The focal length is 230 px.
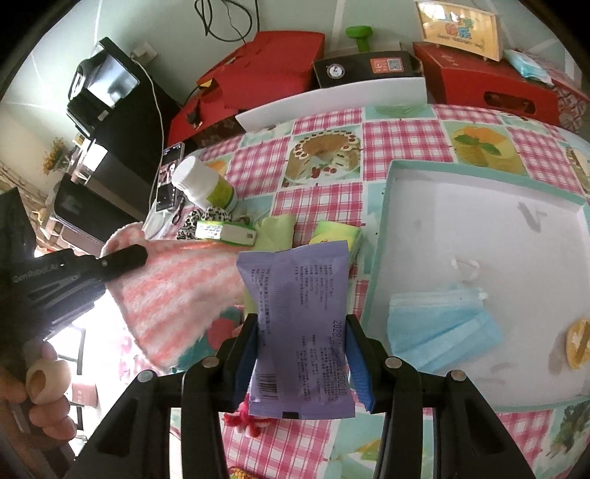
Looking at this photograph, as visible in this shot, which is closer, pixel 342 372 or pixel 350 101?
pixel 342 372

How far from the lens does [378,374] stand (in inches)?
2.79

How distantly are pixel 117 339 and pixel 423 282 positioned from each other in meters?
0.557

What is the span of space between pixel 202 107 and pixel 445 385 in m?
0.714

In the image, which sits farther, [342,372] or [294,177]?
[294,177]

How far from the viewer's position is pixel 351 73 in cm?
29.4

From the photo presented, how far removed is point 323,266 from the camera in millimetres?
114

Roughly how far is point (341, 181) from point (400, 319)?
185 mm

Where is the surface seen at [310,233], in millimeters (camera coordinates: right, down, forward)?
(13, -31, 263)

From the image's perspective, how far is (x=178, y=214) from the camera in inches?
15.89

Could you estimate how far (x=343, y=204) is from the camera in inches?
10.27

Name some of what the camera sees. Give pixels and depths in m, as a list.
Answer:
- purple soft packet (301, 313): 0.110 m
- green cloth (275, 228): 0.265 m
- blue face mask (443, 324): 0.146 m

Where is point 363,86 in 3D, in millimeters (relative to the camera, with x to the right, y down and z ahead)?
(115, -313, 308)

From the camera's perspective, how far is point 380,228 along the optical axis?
200mm

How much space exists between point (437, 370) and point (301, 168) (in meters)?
0.300

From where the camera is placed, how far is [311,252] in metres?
0.118

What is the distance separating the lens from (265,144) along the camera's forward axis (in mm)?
371

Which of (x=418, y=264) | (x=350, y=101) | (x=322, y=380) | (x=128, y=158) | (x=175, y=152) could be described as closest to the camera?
(x=322, y=380)
